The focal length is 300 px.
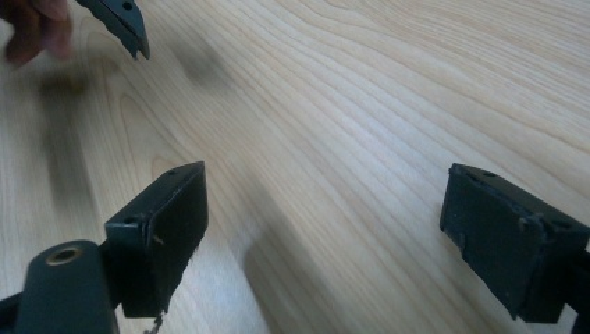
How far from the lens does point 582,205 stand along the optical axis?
3.75 inches

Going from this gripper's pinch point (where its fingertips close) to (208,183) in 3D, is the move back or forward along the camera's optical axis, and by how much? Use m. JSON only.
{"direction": "forward", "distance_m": 0.021}

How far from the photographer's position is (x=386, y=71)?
0.140m

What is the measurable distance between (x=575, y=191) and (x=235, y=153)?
0.411 feet

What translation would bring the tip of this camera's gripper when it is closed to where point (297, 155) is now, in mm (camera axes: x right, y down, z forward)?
(-8, -11, 17)

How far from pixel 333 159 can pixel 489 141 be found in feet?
0.192

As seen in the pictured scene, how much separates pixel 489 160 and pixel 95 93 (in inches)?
8.34

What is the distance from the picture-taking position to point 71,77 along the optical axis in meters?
0.200

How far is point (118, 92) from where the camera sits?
0.180 m

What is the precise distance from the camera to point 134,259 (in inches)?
2.38

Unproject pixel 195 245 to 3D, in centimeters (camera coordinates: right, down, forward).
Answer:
(-2.6, 2.1, 8.0)

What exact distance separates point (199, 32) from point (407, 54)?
0.418 ft

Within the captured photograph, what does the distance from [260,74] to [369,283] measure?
0.373 ft

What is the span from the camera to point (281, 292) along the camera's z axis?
0.104 meters

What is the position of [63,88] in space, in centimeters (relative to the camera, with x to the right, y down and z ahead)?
(-15.1, -5.1, 19.6)

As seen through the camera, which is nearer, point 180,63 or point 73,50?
point 180,63

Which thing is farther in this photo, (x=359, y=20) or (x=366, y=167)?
(x=359, y=20)

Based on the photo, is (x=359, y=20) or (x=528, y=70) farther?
(x=359, y=20)

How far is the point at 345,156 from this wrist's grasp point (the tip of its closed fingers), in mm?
20

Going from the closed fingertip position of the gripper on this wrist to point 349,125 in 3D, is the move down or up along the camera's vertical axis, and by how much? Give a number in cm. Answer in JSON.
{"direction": "up", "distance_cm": 2.4}

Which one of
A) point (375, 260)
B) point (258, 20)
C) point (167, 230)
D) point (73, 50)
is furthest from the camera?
point (73, 50)

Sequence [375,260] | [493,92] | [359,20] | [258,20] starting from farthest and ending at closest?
1. [258,20]
2. [359,20]
3. [493,92]
4. [375,260]

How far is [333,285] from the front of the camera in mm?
101

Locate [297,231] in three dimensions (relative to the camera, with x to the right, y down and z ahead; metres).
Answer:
(0.001, 0.024, 0.113)

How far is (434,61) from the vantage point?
0.448ft

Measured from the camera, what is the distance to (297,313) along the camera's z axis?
0.099m

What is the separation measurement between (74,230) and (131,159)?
0.040 metres
